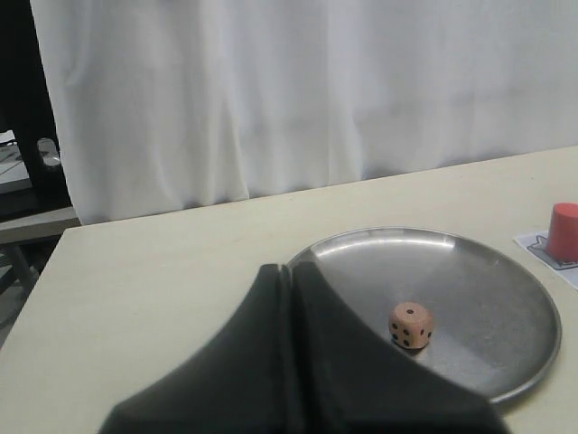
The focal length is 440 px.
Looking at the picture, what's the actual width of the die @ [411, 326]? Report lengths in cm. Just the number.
3.4

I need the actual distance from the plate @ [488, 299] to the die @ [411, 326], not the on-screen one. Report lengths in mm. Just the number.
107

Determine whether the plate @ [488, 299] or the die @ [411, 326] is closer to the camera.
die

